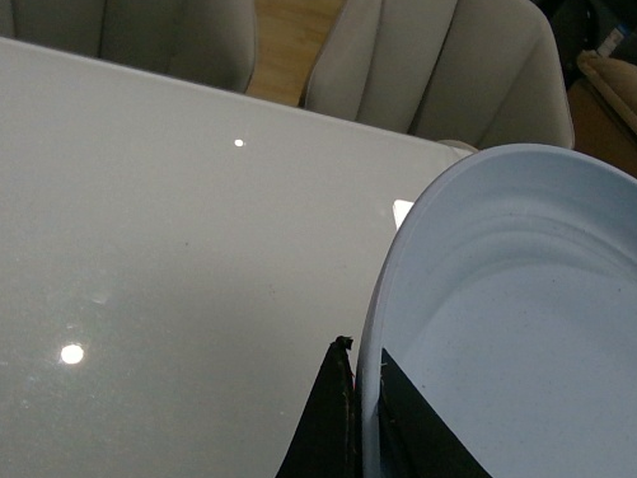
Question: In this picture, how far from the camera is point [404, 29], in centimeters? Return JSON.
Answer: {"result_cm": 80.1}

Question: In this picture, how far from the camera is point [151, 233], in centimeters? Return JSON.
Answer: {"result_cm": 46.5}

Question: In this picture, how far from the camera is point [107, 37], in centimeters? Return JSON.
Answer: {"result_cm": 77.1}

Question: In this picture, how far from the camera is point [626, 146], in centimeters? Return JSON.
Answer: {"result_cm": 138.4}

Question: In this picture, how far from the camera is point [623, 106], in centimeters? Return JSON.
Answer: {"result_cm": 143.3}

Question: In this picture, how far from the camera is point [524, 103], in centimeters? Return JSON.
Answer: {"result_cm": 85.9}

